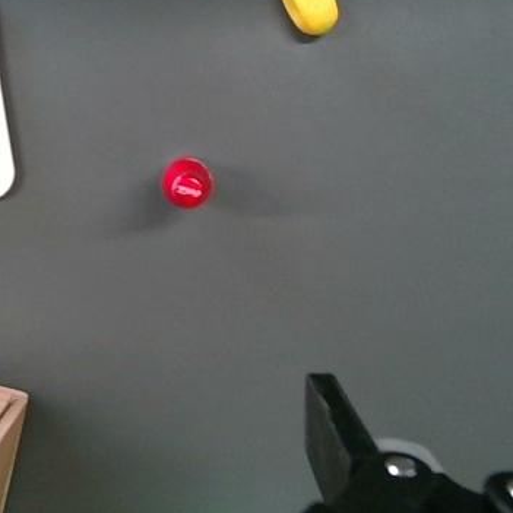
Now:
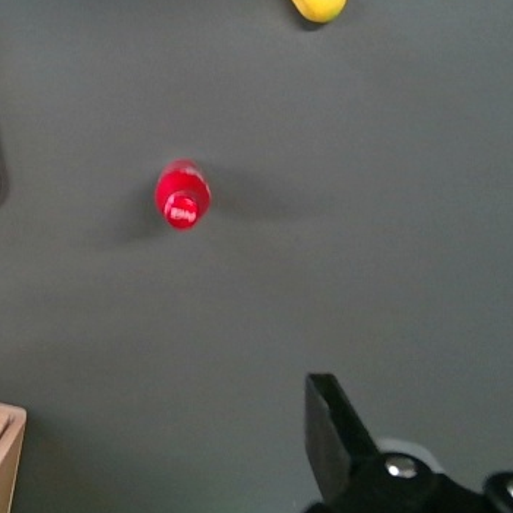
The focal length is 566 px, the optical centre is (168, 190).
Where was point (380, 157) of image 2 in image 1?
[367, 160]
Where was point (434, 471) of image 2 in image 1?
on the gripper
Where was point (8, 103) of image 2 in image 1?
[26, 98]
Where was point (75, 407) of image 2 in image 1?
[75, 390]
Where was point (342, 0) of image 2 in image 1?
[334, 16]
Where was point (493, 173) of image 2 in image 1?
[470, 178]
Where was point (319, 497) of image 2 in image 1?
on the gripper
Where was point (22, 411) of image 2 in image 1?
[24, 394]
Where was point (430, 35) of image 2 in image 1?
[413, 51]
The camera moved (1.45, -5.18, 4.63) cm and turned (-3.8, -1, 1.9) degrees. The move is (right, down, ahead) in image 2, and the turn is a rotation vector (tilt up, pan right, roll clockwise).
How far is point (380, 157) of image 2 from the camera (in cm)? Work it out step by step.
Match in image 1: (367, 160)
Lens distortion: small
Without the rotation = (367, 160) rotated by (3.8, 1, -1.9) degrees = (378, 115)
Disparity in y = 115 - 157 = -42 px
Pixels from centre = 115 - 190 = -75 px
Depth = (focal length * move down - pixels from centre * move ahead) / disparity = (566 * (-5.18) - (-75) * 4.63) / (-42) = (-2931.88 - (-347.25)) / (-42) = -2584.63 / (-42) = 61.5 cm
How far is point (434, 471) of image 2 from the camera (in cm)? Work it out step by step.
Match in image 1: it moves with the camera, so can't triangulate
Depth by eye ≈ 9.3 cm
